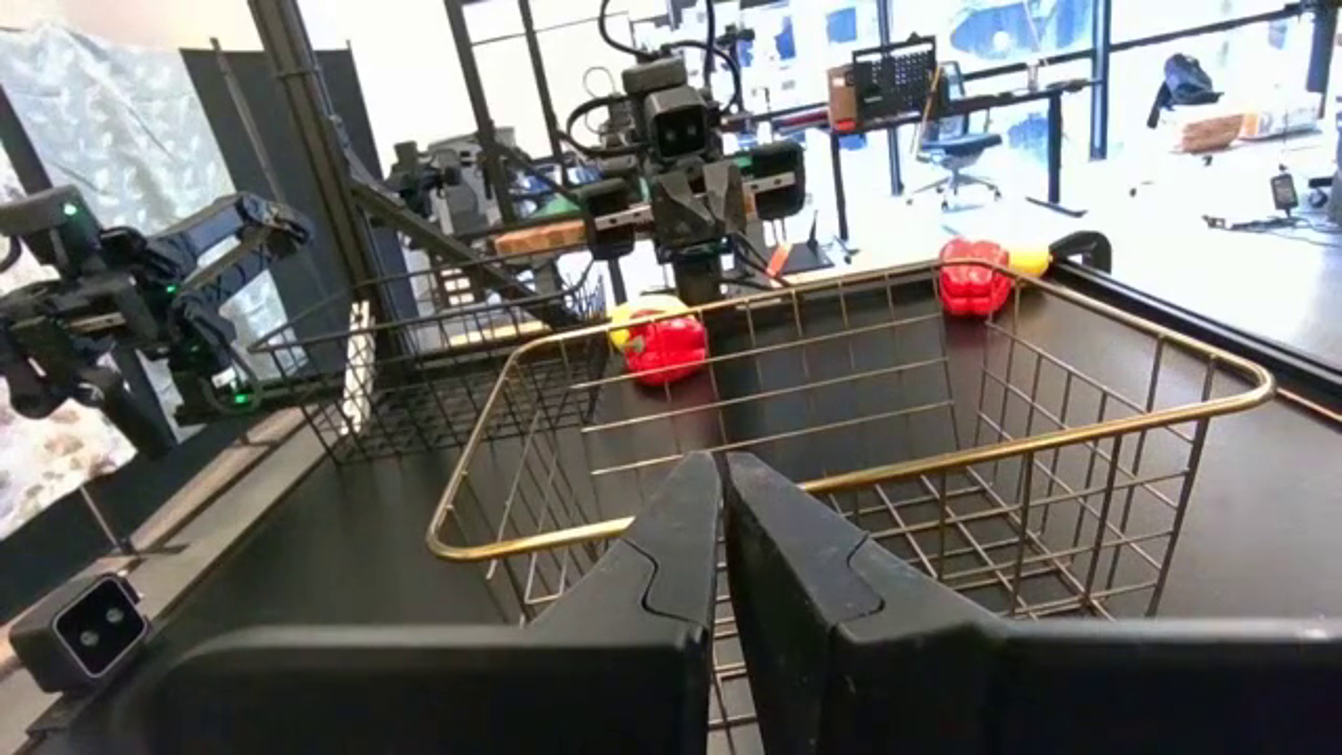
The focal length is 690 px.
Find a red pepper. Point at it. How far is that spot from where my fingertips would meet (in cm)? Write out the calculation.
Where the fingertips would meet: at (735, 495), depth ≈ 10.9 cm
Red pepper: at (976, 286), depth ≈ 60.3 cm
Forward = object depth - fingertip depth = 60.3 - 10.9 = 49.4 cm
Right of the fingertips ≈ 26.1 cm
Down from the fingertips ≈ -10.0 cm
Straight-line distance = √(forward² + right² + down²) = √(49.4² + 26.1² + (-10.0)²) = 56.8 cm
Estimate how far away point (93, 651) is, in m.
0.375
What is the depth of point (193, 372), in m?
0.654
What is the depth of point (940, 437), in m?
0.439
